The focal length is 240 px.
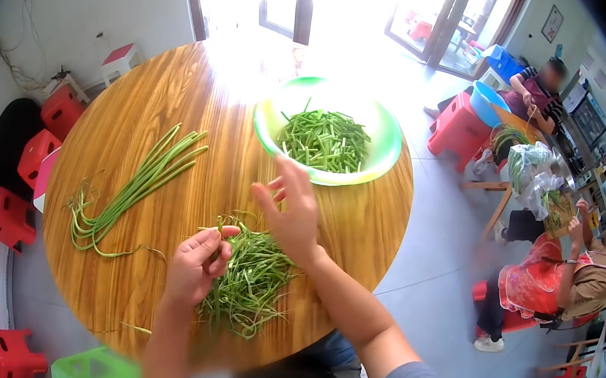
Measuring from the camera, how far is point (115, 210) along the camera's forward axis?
39.2 centimetres

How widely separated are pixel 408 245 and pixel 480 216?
0.720 meters

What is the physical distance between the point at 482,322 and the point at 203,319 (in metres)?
1.475

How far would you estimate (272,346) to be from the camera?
1.045ft

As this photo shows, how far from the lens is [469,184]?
1429 millimetres

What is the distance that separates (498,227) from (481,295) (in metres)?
0.445

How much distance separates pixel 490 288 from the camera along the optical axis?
0.883 metres

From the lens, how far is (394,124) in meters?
0.464

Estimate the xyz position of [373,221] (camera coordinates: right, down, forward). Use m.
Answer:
(0.142, 0.063, 0.453)

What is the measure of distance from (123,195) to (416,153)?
1.650 meters

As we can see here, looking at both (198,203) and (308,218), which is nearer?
(308,218)

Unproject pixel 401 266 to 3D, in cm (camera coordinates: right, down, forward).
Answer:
(55.2, 41.4, 117.4)

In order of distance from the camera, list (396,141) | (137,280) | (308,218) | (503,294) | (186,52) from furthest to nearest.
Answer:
(503,294) > (186,52) > (396,141) > (137,280) > (308,218)

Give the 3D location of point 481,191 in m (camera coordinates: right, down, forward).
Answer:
(1.385, -0.015, 1.448)

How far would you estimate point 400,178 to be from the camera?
20.25 inches

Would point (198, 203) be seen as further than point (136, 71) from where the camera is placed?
No

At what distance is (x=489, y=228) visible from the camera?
1.124 metres

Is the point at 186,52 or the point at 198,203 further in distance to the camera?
the point at 186,52

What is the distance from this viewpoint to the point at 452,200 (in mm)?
1382

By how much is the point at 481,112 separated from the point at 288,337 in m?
1.585

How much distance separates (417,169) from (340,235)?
1267 millimetres

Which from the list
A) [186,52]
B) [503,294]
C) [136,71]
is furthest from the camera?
[503,294]

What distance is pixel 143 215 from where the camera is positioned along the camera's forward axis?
1.316 feet
